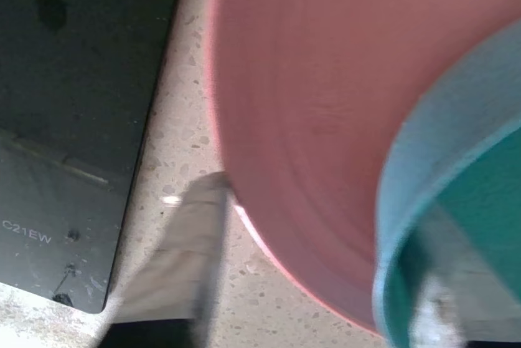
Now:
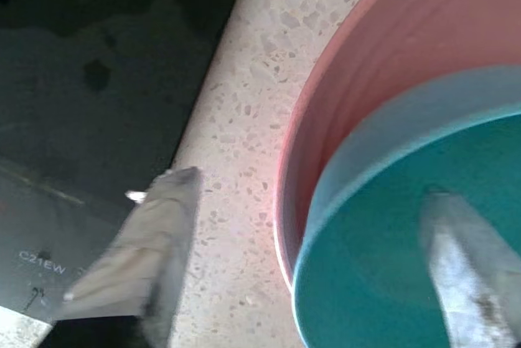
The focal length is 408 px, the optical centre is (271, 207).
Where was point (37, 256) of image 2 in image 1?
[21, 225]
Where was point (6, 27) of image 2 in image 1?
out of view
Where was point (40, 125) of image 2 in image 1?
[1, 76]
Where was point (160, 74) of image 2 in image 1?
[124, 5]
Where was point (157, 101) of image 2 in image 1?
[125, 40]
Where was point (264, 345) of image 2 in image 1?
[270, 317]
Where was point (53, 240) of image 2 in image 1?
[35, 207]
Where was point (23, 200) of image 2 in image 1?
out of view
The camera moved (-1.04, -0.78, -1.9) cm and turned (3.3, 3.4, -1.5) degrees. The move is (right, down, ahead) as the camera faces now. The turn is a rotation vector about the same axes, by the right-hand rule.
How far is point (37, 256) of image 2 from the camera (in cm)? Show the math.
In image 1: (21, 225)
Lens distortion: small
With the camera's turn undone = (21, 225) rotated by (-3.3, -3.4, 1.5) degrees = (-15, 243)
Shift in x = -15 - 37 = -52 px
Pixels from centre = -15 - 271 = -286 px
Depth = (focal length * move right - pixels from centre * move ahead) / shift = (408 * (-1.04) - (-286) * (-1.9)) / (-52) = (-424.32 - 543.4) / (-52) = -967.72 / (-52) = 18.6 cm
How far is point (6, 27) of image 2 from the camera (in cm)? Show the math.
In image 1: out of view, so can't triangulate
Depth ~ 12.9 cm
